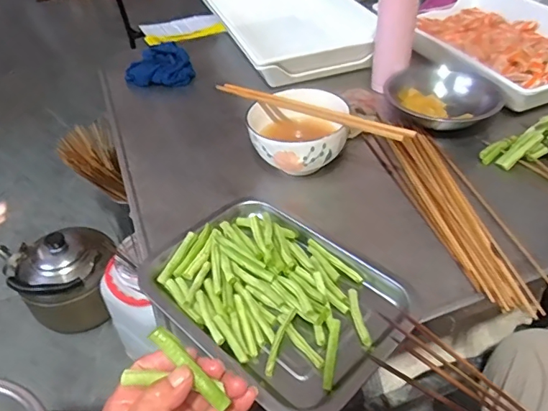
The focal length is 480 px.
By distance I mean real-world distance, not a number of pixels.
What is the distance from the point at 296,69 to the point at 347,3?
13.12 inches

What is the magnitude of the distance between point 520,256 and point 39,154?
1621 millimetres

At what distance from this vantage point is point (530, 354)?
1.770 feet

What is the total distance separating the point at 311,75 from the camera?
2.698ft

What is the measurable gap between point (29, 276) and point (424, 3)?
40.74 inches

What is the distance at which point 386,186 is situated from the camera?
2.034 feet

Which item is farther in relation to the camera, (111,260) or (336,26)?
(336,26)

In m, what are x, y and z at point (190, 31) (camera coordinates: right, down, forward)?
(-0.290, -0.603, 1.671)

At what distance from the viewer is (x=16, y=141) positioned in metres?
1.767

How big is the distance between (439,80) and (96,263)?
2.535ft

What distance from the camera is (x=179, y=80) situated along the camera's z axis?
84.6 centimetres

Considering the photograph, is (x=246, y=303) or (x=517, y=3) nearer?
(x=246, y=303)

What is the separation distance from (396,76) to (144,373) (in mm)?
598

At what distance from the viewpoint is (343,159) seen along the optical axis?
66.6 centimetres

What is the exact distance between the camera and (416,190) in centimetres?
59.8

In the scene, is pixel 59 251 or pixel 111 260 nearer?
pixel 111 260

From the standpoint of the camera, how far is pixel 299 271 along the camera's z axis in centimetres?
49.5

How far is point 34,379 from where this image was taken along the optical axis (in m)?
1.041

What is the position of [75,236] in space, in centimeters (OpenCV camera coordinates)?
(-44.7, 7.0, 108.6)

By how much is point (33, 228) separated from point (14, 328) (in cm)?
33.6

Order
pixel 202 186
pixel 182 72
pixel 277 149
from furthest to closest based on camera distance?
pixel 182 72 → pixel 202 186 → pixel 277 149

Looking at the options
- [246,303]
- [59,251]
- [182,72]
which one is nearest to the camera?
[246,303]

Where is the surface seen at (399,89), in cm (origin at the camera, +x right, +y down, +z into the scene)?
(19.5, -18.0, 75.0)
